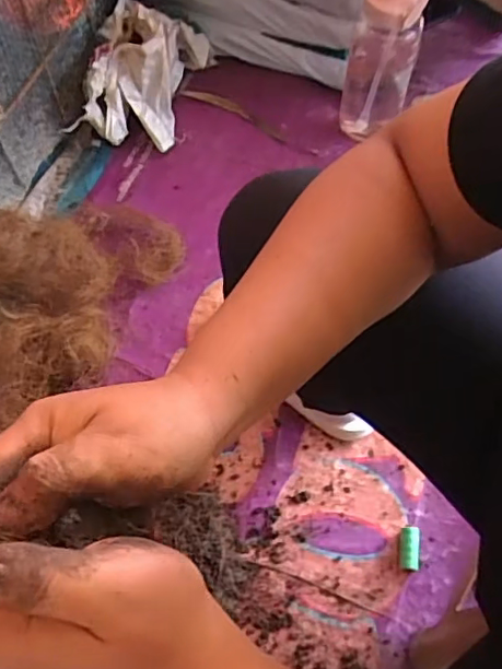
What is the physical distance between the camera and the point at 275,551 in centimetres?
80.1

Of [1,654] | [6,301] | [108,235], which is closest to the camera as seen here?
[1,654]

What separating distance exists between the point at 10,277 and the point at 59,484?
2.248ft

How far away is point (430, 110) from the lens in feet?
1.184

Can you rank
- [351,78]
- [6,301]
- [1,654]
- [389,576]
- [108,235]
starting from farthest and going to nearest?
[351,78] → [108,235] → [6,301] → [389,576] → [1,654]

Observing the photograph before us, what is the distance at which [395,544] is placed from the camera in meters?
0.806

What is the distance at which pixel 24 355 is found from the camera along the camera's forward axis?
0.836 meters

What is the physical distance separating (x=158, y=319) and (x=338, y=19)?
1.984 ft

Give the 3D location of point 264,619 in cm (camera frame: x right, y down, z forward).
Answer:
(1.6, 34.7, 76.4)

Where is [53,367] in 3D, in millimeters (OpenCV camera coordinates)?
(-269, 45, 842)

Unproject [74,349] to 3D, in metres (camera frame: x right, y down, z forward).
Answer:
(-0.244, 0.020, 0.859)

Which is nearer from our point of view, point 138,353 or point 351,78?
point 138,353

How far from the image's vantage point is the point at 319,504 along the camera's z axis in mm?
833

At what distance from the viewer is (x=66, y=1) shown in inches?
39.92

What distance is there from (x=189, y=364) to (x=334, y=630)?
1.931ft

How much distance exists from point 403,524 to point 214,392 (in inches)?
24.03

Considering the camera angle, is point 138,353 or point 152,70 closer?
point 138,353

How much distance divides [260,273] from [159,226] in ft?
2.218

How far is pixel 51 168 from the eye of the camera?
1.105 m

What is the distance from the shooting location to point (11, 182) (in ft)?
3.317

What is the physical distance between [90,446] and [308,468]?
2.093 ft

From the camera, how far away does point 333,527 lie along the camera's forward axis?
0.818 metres

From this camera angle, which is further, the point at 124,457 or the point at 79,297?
the point at 79,297
